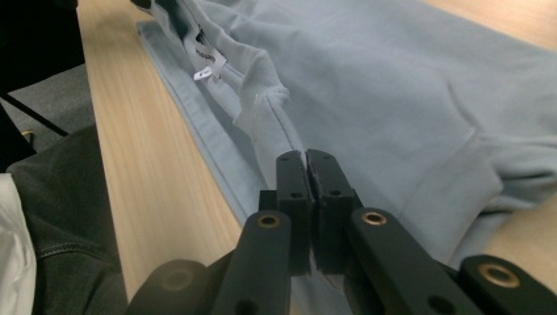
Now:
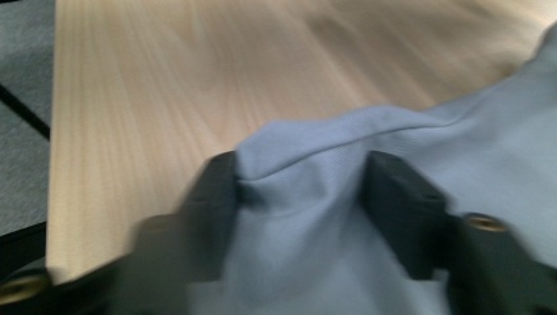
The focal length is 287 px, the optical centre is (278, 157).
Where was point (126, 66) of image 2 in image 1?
[107, 21]
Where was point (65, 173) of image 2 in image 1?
[88, 48]
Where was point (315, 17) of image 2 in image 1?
out of view
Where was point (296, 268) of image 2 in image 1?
[158, 38]
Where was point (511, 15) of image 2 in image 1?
out of view
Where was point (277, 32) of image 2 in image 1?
out of view
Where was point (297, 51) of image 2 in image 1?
out of view
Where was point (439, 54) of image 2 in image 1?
out of view
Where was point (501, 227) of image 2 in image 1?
on the gripper
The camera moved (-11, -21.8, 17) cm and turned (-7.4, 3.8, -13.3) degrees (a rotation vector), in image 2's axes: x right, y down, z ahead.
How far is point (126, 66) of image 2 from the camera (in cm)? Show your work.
In image 1: (107, 21)
Lens distortion: small
Without the rotation = (107, 21) rotated by (7.4, -3.8, 13.3) degrees = (110, -79)
Parallax in y = -79 - 66 = -145 px
Pixels from centre = -79 - 157 = -236 px
Depth = (focal length · move down - pixels from centre · move ahead) / parallax = (287 · (-21.8) - (-236) · 17) / (-145) = (-6256.6 - (-4012)) / (-145) = -2244.6 / (-145) = 15.5 cm
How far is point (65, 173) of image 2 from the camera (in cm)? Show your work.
In image 1: (88, 48)
Lens distortion: small
Without the rotation = (88, 48) rotated by (7.4, -3.8, 13.3) degrees = (83, -53)
Parallax in y = -53 - 173 = -226 px
Pixels from centre = -53 - 157 = -210 px
Depth = (focal length · move down - pixels from centre · move ahead) / parallax = (287 · (-21.8) - (-210) · 17) / (-226) = (-6256.6 - (-3570)) / (-226) = -2686.6 / (-226) = 11.9 cm
